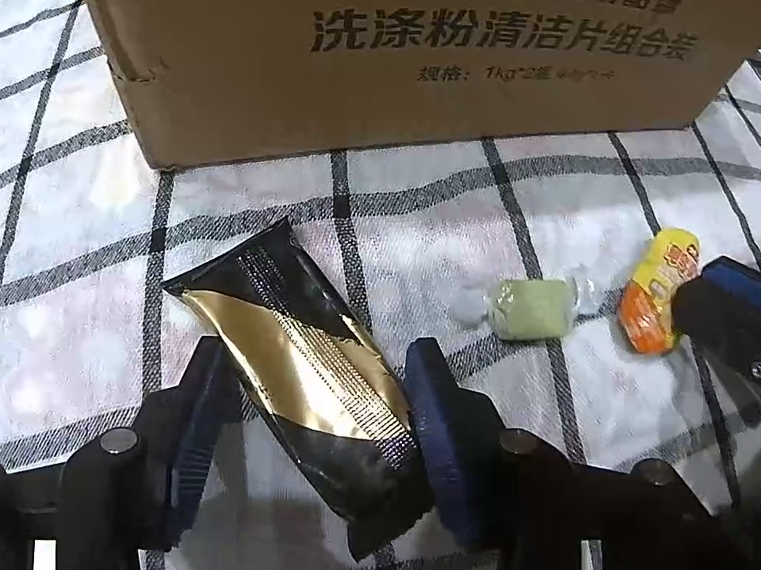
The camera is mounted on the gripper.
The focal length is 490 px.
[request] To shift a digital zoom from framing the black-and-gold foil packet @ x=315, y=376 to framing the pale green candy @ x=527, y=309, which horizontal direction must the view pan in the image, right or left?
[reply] right
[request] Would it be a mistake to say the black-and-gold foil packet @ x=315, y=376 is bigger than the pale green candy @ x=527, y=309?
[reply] no
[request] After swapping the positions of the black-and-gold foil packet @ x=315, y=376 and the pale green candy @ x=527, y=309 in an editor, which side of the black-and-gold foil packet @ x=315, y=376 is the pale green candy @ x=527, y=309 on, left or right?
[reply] left
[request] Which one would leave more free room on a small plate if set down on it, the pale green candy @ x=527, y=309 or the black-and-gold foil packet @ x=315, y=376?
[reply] the pale green candy
